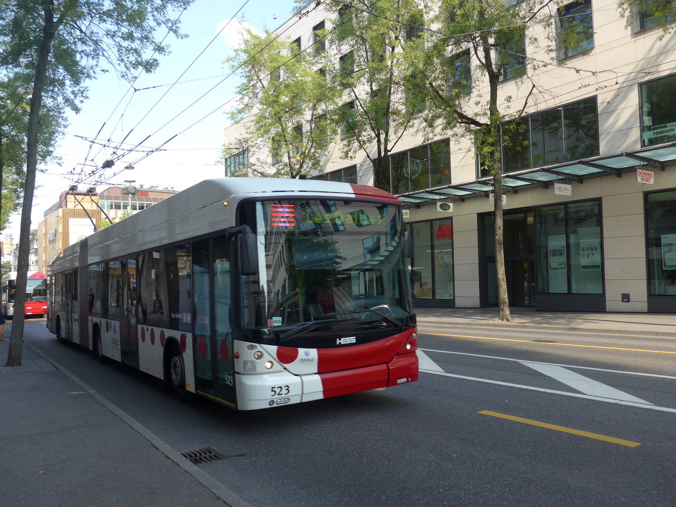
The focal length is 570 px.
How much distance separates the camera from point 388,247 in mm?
6719

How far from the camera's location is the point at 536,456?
489cm

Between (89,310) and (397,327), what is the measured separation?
30.9ft

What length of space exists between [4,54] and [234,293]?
9520mm

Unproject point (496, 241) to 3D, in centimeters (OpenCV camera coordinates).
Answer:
(519, -38, 1864)

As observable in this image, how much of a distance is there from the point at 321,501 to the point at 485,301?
22.5 m

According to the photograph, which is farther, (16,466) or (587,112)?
(587,112)

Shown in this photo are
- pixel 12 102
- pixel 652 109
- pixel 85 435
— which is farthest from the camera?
pixel 652 109

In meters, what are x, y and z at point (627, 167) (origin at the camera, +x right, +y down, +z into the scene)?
(9.65, -2.88, 18.98)

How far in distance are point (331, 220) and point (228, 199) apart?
116 centimetres

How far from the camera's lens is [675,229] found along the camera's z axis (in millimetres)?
18125

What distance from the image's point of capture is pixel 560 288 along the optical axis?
847 inches

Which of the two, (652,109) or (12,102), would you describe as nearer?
(12,102)

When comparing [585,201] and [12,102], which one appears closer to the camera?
[12,102]

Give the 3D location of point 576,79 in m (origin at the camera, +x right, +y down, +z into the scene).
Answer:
(8.53, -6.21, 20.38)

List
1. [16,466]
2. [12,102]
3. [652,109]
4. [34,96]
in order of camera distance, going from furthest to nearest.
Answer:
[652,109]
[12,102]
[34,96]
[16,466]

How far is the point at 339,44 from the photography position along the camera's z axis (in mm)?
23578

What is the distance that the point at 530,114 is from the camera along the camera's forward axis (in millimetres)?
21891

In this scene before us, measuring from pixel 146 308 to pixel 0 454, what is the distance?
12.7ft

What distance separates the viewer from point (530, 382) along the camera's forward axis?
8.13 m

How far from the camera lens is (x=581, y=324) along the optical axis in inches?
648

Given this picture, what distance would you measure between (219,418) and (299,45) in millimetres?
33452

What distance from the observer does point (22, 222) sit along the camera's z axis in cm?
1197
